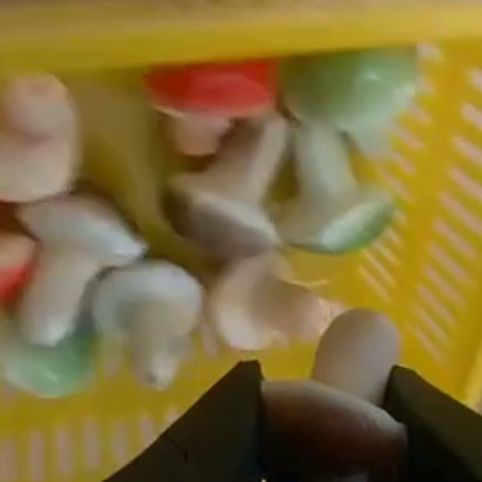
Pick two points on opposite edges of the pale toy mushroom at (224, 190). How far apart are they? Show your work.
Physical span: about 2.8 cm
Endpoints: (218, 258), (229, 139)
Apparent span = sqrt((229 - 218)^2 + (258 - 139)^2) = 120 px
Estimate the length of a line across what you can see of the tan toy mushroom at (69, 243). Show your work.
Physical span: about 2.9 cm
Endpoints: (21, 296), (106, 204)
Apparent span = sqrt((106 - 21)^2 + (296 - 204)^2) = 125 px
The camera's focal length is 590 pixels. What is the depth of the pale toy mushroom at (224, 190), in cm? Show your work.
Depth = focal length * physical span / apparent span = 590 * 2.8 / 120 = 13.8 cm
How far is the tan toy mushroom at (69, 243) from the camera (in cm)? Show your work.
Depth = focal length * physical span / apparent span = 590 * 2.9 / 125 = 13.7 cm
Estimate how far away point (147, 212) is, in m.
0.149
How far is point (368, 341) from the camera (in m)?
0.101
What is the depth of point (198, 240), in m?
0.140
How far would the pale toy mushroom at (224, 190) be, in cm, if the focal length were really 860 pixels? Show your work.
Depth = focal length * physical span / apparent span = 860 * 2.8 / 120 = 20.1 cm
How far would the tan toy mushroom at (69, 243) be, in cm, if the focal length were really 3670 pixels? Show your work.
Depth = focal length * physical span / apparent span = 3670 * 2.9 / 125 = 85.1 cm
